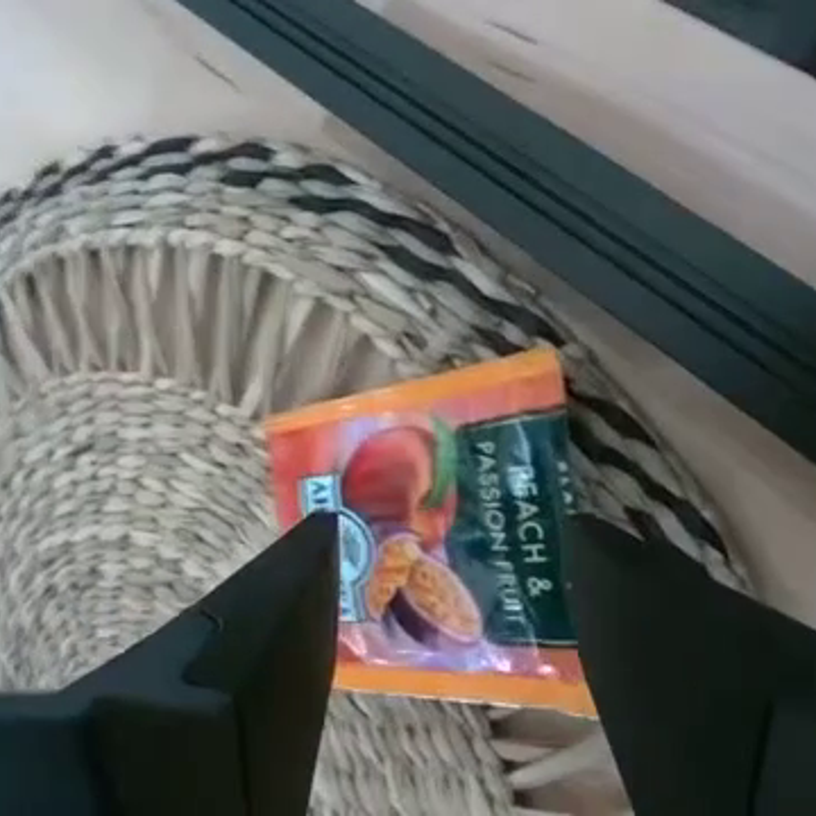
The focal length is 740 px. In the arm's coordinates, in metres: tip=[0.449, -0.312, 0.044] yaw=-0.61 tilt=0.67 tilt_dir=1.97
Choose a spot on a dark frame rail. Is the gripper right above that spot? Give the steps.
Dark frame rail: pixel (676, 270)
Spot straight below the gripper: (531, 513)
Error right in the image ≈ 0.025 m
Error up in the image ≈ 0.041 m
Image right, in the arm's axes = (cos(yaw), sin(yaw)) = (cos(-0.61), sin(-0.61)) = (0.820, -0.573)
Image up, in the arm's axes = (-sin(yaw), cos(yaw)) = (0.573, 0.820)
Move = error right * image right + error up * image up = 0.025 * (0.820, -0.573) + 0.041 * (0.573, 0.820) = (0.044, 0.019) m
Target = tip + move = (0.449, -0.312) + (0.044, 0.019) = (0.493, -0.293) m
Distance to move = sqrt(0.044^2 + 0.019^2) = 0.048 m
Lined up (within 0.02 m)? 0.048 >= 0.02, so no
